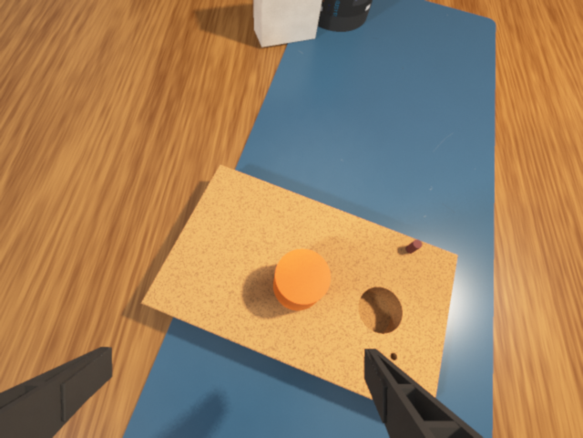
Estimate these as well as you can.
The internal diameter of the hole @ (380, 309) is 1.1 inches.
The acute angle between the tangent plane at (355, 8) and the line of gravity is 0°.
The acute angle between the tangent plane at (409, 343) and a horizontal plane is 0°.
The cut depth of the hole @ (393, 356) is 0.3 inches.
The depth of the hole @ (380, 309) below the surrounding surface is 0.7 inches.
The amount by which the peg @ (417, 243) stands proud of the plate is 0.4 inches.
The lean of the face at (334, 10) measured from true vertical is 0°.
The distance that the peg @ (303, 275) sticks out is 1.0 inches.
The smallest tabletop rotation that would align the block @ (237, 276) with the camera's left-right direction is 21°.
